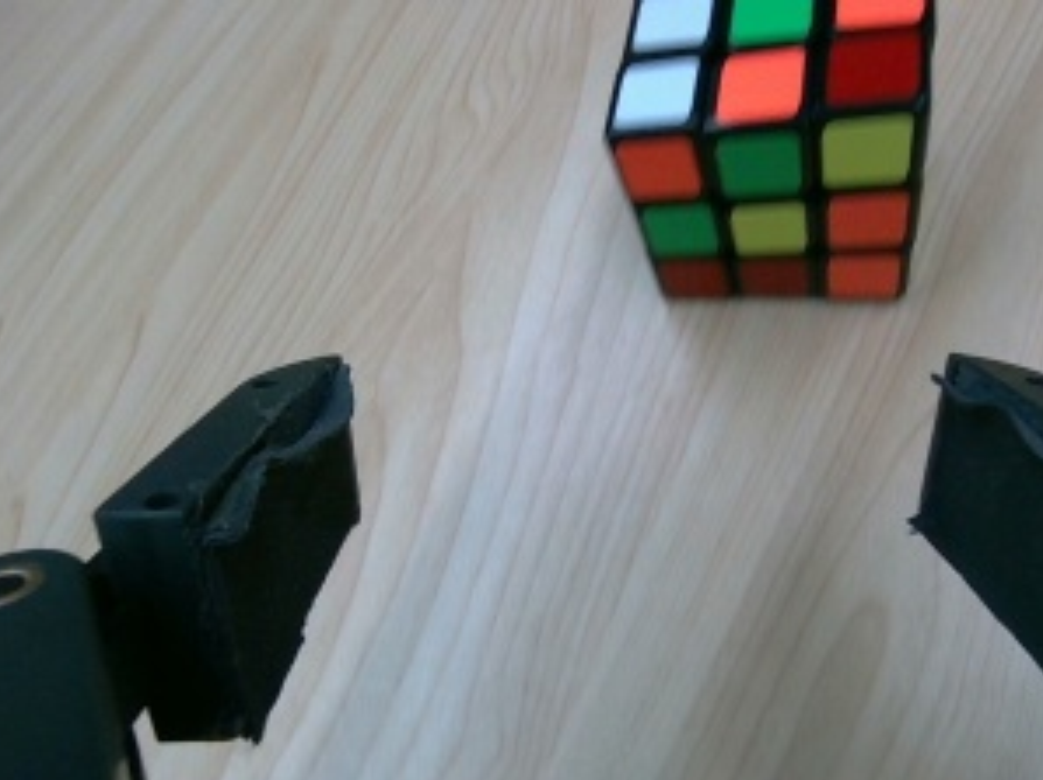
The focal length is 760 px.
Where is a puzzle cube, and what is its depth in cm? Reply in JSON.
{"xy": [771, 141], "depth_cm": 13.7}
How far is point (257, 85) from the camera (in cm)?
27.2
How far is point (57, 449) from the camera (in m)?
0.224
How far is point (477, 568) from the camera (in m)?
0.171
